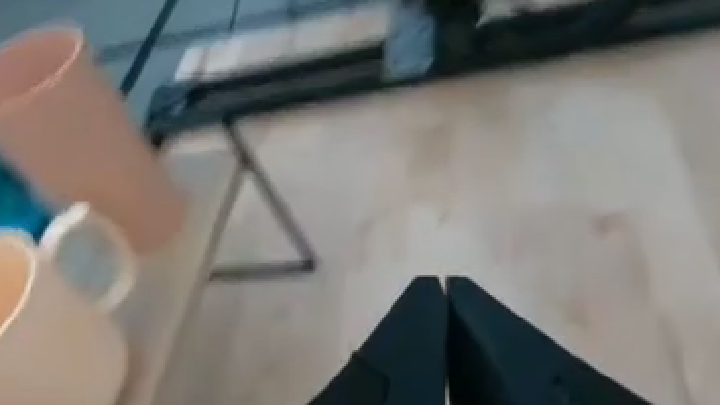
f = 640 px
Tell me the distance between the camera and the point at 113,48. Report lengths in centimetres. Answer: That's 287.9 cm.
How far does the point at 211,30 lie from the point of view of this shot? Report lengths in centimetres. Answer: Somewhere near 270.5 cm.
Find the depth of the point at 685,264. Report lengths in centimetres. Answer: 44.8 cm.
How much distance separates the camera from the point at 589,172? Report lengths in centimetres. Answer: 53.0 cm from the camera.
